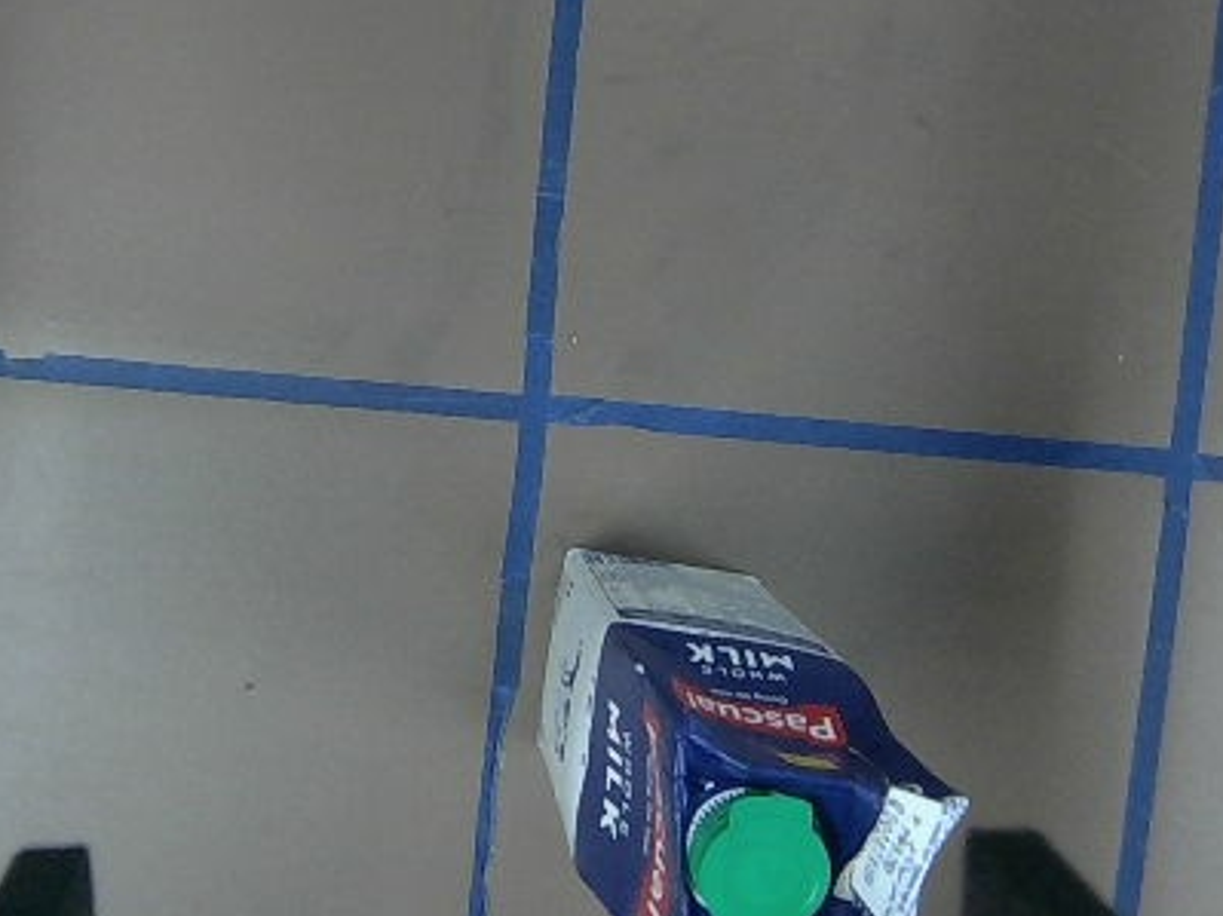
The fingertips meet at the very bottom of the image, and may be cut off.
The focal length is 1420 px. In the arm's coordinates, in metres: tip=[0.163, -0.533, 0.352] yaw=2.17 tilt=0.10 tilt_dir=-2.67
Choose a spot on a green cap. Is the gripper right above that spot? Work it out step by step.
Green cap: pixel (758, 862)
Where the gripper would land: (441, 520)
Offset right in the image ≈ 0.067 m
Offset up in the image ≈ -0.058 m
Image right, in the arm's axes = (cos(yaw), sin(yaw)) = (cos(2.17), sin(2.17)) = (-0.564, 0.826)
Image up, in the arm's axes = (-sin(yaw), cos(yaw)) = (-0.826, -0.564)
Move = offset right × image right + offset up × image up = 0.067 × (-0.564, 0.826) + (-0.058) × (-0.826, -0.564) = (0.010, 0.088) m
New position = tip + move = (0.163, -0.533) + (0.010, 0.088) = (0.173, -0.445) m
Distance to move = √(0.010² + 0.088²) = 0.089 m
Lined up (within 0.02 m)? 0.089 ≥ 0.02, so no
